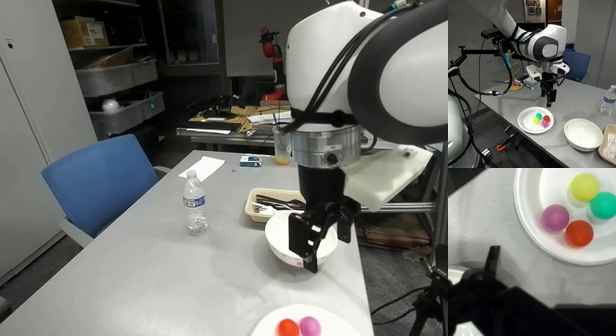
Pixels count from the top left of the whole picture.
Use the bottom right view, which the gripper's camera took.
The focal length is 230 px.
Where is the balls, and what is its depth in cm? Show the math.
Pixel: (605, 205)
Edge pixels: (594, 216), (615, 196)
Apparent size = sqrt((615 - 594)^2 + (216 - 196)^2) = 29 px
Real size ≈ 3.9 cm
Depth = focal length * real size / apparent size = 230 * 3.9 / 29 = 30.9 cm
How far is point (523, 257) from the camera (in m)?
0.370
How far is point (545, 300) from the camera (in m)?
0.383
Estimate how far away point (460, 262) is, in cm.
37.4
